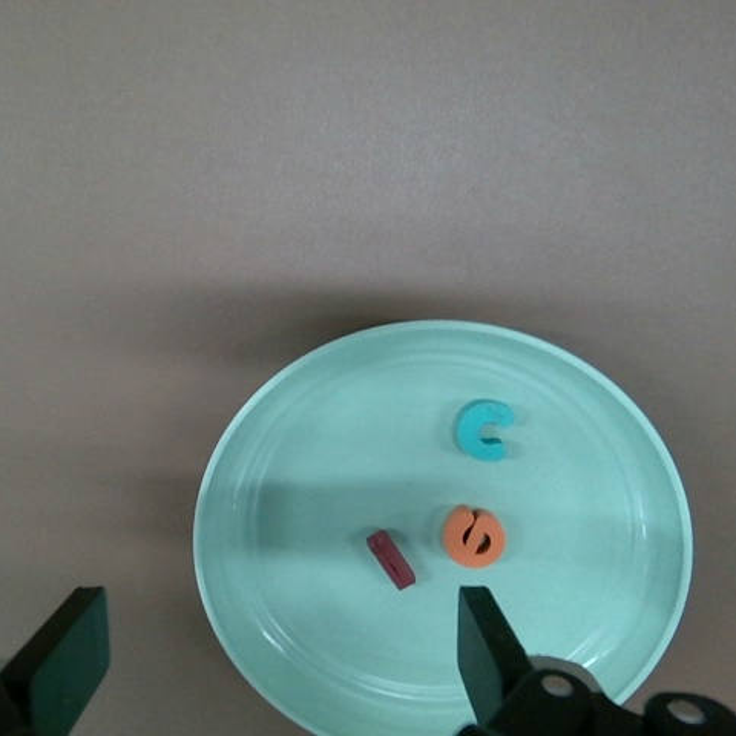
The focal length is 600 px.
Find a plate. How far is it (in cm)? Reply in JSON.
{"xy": [287, 460], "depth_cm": 25.3}
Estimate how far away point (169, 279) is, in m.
0.250
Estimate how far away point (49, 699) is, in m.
0.118
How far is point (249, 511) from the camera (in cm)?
25.4
